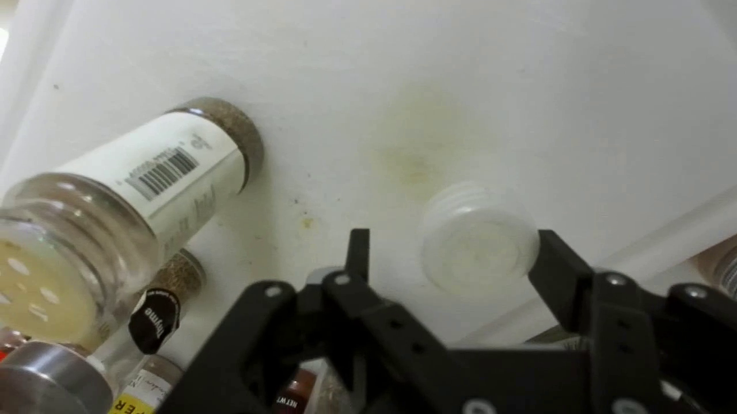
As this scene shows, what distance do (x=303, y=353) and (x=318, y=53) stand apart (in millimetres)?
118

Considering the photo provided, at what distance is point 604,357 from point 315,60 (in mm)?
146

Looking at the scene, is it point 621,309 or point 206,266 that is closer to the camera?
point 621,309

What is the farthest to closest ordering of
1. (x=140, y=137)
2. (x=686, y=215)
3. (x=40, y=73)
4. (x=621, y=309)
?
1. (x=40, y=73)
2. (x=686, y=215)
3. (x=140, y=137)
4. (x=621, y=309)

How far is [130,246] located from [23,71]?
6.02 inches

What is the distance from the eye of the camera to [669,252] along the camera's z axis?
187 mm

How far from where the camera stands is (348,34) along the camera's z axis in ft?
0.55

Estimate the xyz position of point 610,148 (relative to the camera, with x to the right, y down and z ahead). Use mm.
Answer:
(96, -24, 170)

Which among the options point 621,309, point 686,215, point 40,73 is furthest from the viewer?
point 40,73

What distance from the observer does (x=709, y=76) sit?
15.2 cm

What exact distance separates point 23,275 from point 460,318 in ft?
0.61

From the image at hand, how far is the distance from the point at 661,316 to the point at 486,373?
0.06m

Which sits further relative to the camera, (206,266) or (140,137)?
(206,266)

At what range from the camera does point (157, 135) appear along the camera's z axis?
0.15m

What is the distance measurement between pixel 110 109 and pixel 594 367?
0.732ft

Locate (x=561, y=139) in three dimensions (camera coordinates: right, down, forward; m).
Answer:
(0.077, -0.028, 0.172)

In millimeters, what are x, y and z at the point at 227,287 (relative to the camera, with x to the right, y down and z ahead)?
(-84, 46, 245)

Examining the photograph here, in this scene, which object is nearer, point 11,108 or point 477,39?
point 477,39

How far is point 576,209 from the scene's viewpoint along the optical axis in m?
0.18

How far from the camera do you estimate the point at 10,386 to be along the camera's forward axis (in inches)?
6.38

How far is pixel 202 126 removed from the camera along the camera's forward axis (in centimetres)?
16.6

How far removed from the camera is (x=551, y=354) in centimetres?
9.4

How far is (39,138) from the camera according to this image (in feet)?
0.73
